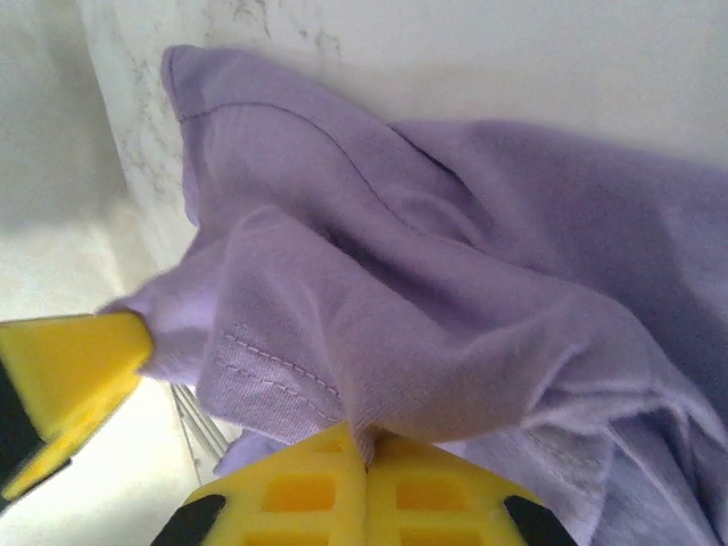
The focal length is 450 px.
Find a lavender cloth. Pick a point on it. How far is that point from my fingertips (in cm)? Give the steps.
Where the fingertips would meet: at (366, 449), depth ≈ 9.3 cm
Lavender cloth: at (502, 287), depth ≈ 8.7 cm
Ahead = object depth - fingertip depth = 8.7 - 9.3 = -0.6 cm
Right of the fingertips ≈ 2.6 cm
Down from the fingertips ≈ -3.4 cm
Distance = √(ahead² + right² + down²) = √((-0.6)² + 2.6² + (-3.4)²) = 4.3 cm
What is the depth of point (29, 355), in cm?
12.4
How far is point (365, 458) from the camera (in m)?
0.075
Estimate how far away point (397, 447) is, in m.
0.079
